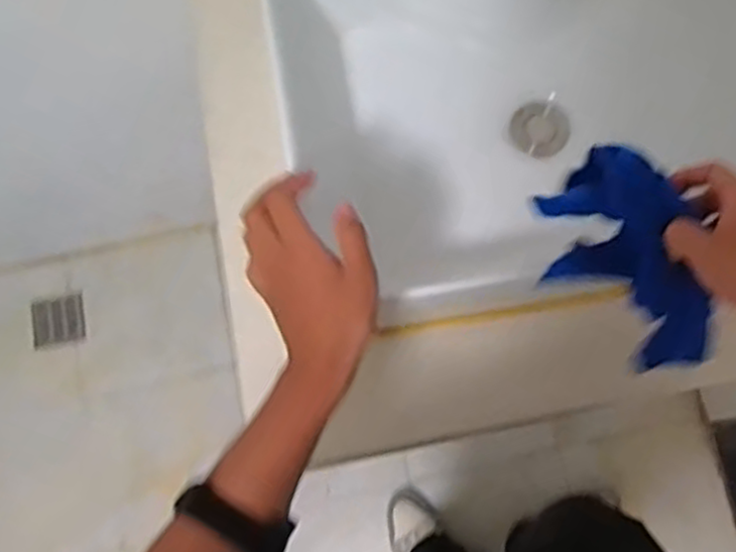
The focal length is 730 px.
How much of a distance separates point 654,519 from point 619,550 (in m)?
0.715

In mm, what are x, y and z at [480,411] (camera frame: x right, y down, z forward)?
(107, 128, 672)

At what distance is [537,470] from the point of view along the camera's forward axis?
4.445 feet

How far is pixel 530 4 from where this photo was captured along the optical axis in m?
0.694

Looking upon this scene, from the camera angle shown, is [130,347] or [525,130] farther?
[130,347]

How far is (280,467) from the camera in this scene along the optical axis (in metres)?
0.469

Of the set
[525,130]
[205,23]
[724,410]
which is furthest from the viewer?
[724,410]

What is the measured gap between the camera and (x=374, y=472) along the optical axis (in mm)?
1425

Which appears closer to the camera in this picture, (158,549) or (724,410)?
(158,549)

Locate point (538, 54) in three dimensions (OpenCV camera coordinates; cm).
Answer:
(17.0, -21.7, 71.3)

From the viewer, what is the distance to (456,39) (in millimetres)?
705

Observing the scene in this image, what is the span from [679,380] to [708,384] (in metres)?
0.057

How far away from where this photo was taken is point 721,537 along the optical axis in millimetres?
1303

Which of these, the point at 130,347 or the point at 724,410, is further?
the point at 130,347

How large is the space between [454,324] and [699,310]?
24.6 cm

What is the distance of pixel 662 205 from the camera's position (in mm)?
468

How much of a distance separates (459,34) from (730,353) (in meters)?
0.910

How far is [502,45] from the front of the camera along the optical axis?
71.1 cm

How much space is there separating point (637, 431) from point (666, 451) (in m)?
0.070

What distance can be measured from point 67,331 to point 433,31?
3.793 ft

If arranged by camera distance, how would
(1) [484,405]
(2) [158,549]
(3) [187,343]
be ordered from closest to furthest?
(2) [158,549] < (1) [484,405] < (3) [187,343]

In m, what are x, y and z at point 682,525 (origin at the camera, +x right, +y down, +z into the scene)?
(0.609, 0.485, 1.320)

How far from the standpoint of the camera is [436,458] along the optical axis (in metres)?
1.388
